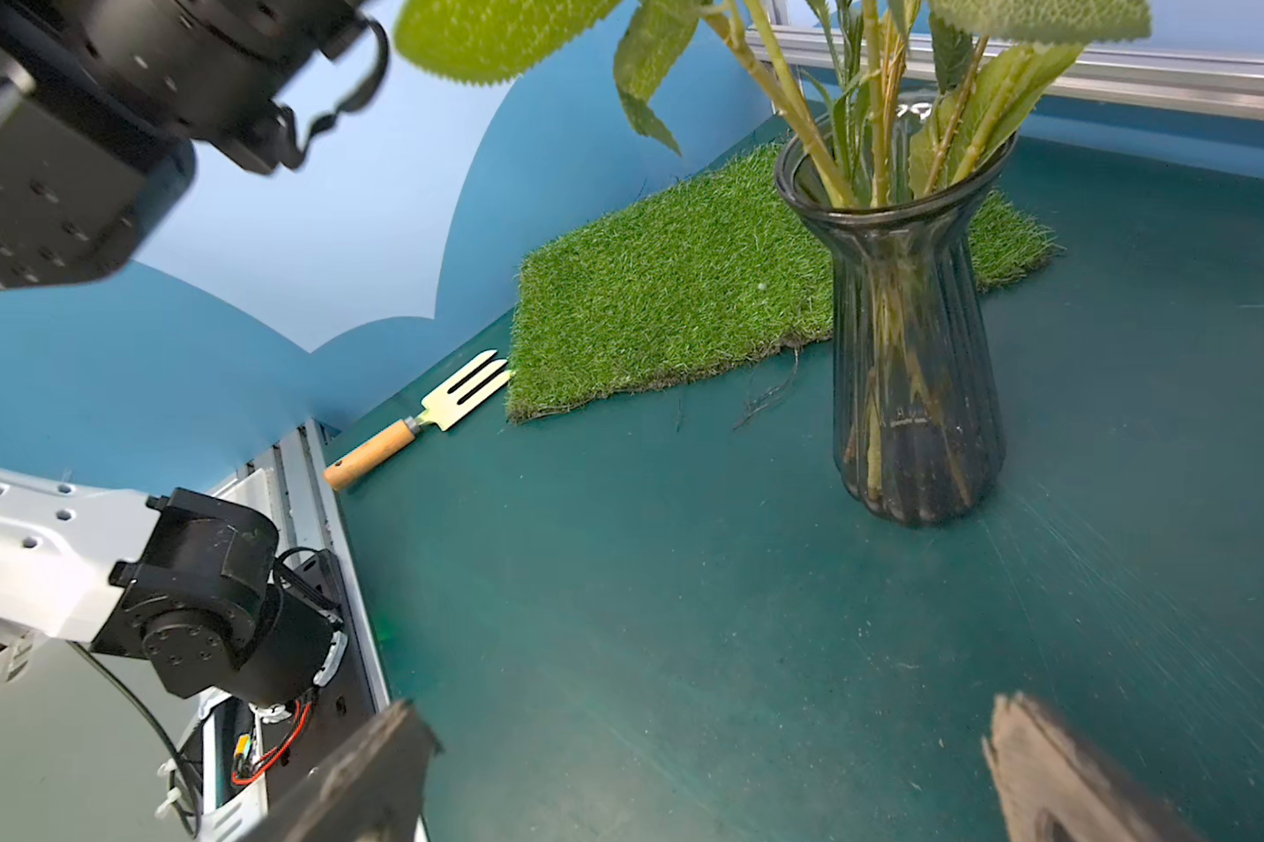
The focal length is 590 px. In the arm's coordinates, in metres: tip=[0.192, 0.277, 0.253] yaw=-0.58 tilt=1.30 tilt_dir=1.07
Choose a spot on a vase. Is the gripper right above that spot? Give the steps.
Vase: pixel (919, 437)
Where the gripper would land: below the image
Gap right in the image ~ 0.079 m
Gap up in the image ~ 0.199 m
Image right, in the arm's axes = (cos(yaw), sin(yaw)) = (cos(-0.58), sin(-0.58)) = (0.836, -0.548)
Image up, in the arm's axes = (-sin(yaw), cos(yaw)) = (0.548, 0.836)
Move = gap right * image right + gap up * image up = 0.079 * (0.836, -0.548) + 0.199 * (0.548, 0.836) = (0.175, 0.123) m
Target = tip + move = (0.192, 0.277) + (0.175, 0.123) = (0.367, 0.400) m
Length of the move = sqrt(0.175**2 + 0.123**2) = 0.214 m
Lined up (within 0.02 m)? 0.214 >= 0.02, so no
